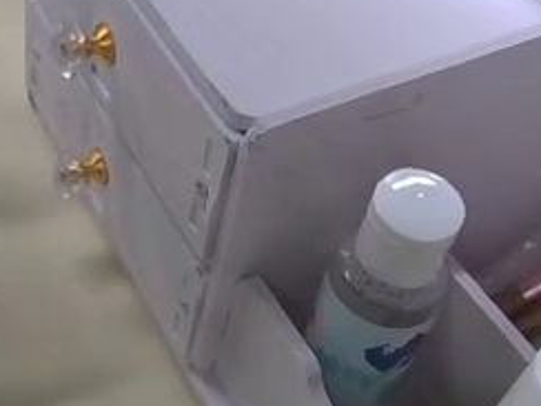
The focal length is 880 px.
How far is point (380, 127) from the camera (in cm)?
23.5
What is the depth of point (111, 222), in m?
0.32
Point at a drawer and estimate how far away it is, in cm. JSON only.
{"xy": [167, 125], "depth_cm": 25.4}
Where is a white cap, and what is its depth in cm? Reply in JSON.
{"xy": [413, 220], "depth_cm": 20.9}
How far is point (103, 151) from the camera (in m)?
0.31
